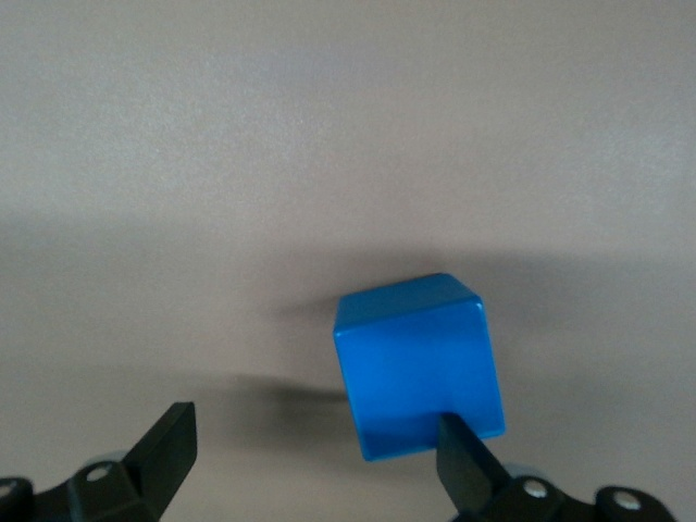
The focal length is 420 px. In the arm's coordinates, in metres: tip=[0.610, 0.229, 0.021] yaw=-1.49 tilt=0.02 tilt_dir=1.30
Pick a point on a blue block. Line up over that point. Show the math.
Blue block: at (419, 364)
Spot straight below the gripper: (327, 389)
Offset right in the picture ≈ 0.034 m
Offset up in the picture ≈ 0.027 m
Picture right, in the arm's axes = (cos(yaw), sin(yaw)) = (cos(-1.49), sin(-1.49)) = (0.081, -0.997)
Picture up, in the arm's axes = (-sin(yaw), cos(yaw)) = (0.997, 0.081)
Move = offset right × picture right + offset up × picture up = 0.034 × (0.081, -0.997) + 0.027 × (0.997, 0.081) = (0.030, -0.032) m
Goal = tip + move = (0.610, 0.229) + (0.030, -0.032) = (0.640, 0.197) m
Distance to move = √(0.030² + (-0.032)²) = 0.044 m
Lined up before moving (within 0.02 m)? 0.044 ≥ 0.02, so no
